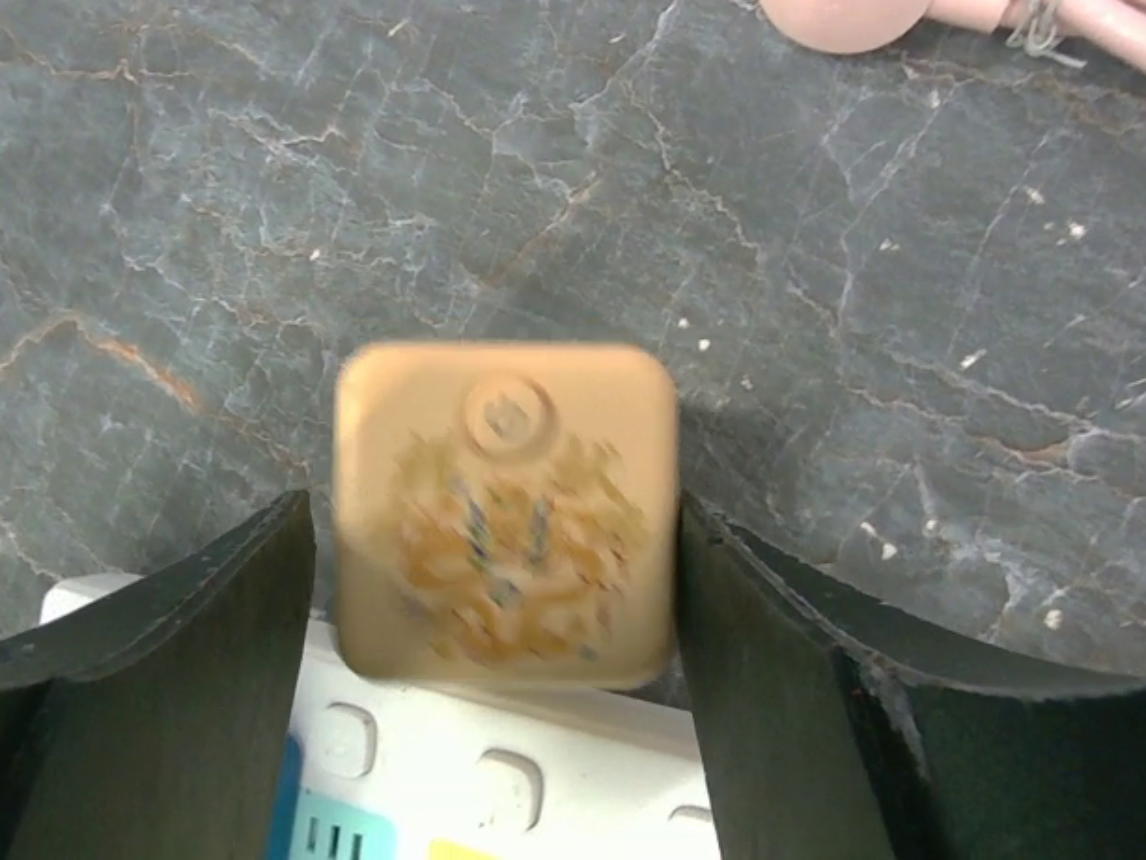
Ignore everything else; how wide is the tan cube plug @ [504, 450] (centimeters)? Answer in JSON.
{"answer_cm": 5}
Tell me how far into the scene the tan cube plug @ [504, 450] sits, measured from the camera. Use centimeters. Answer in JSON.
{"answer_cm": 13}
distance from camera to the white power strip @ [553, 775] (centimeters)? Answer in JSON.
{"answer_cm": 17}
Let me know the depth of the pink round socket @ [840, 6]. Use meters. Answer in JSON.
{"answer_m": 0.17}
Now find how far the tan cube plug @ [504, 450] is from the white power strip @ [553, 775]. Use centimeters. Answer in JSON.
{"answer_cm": 8}
